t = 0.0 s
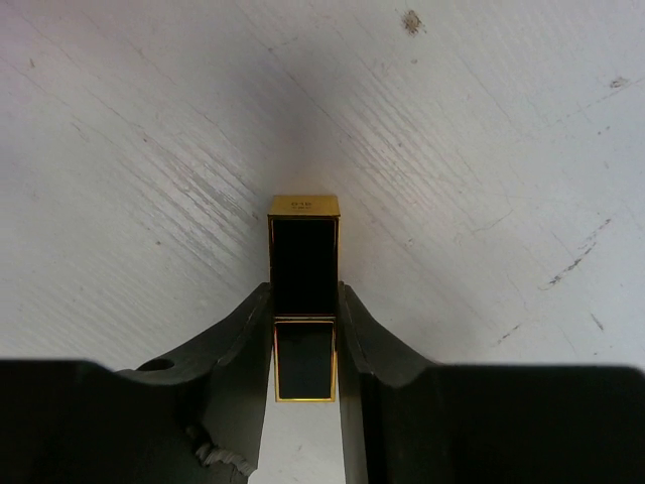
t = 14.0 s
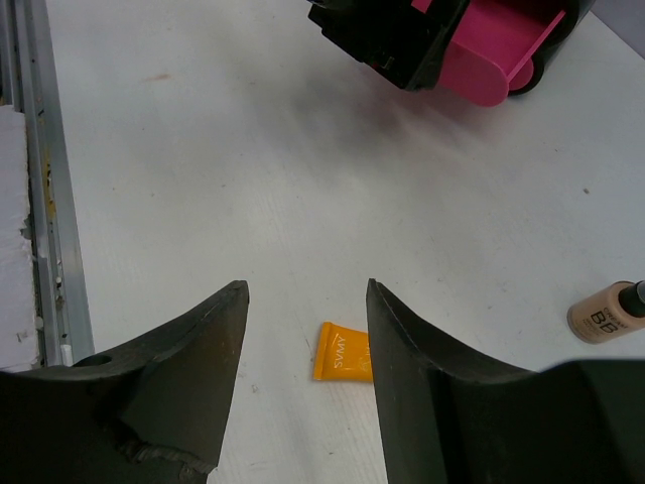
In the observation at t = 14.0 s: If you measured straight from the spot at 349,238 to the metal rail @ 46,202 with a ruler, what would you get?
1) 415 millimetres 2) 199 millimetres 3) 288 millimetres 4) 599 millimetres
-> 3
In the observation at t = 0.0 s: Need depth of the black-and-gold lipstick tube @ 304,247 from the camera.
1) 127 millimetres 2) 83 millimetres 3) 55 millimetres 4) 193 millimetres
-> 1
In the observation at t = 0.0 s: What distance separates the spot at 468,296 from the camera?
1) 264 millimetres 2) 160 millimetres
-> 2
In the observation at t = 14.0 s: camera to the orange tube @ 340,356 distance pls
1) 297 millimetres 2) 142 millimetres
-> 1
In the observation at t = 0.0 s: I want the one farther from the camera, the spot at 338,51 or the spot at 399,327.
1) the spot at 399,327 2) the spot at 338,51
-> 1
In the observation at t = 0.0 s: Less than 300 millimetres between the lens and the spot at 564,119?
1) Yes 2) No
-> 1
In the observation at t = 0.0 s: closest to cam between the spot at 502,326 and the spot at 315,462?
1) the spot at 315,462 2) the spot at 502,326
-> 2
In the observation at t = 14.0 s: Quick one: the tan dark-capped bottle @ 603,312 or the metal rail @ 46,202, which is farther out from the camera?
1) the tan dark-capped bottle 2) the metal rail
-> 2
